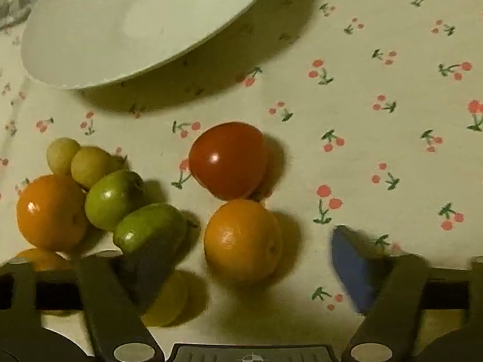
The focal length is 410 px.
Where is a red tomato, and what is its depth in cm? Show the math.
Pixel: (230, 155)
Edge pixels: (189, 161), (267, 161)
Apparent size = 267 - 189 = 78 px
Actual size ~ 3.6 cm
Distance = focal length * actual size / apparent size = 410 * 3.6 / 78 = 18.9 cm
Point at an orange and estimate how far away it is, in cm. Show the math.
Pixel: (242, 238)
Edge pixels: (243, 199), (243, 282)
Apparent size = 282 - 199 = 83 px
Actual size ~ 3.3 cm
Distance = focal length * actual size / apparent size = 410 * 3.3 / 83 = 16.3 cm
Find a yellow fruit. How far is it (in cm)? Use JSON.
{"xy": [170, 302], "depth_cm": 15.7}
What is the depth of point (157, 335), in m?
0.163
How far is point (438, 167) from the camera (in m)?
0.172
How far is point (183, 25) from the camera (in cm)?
27.7
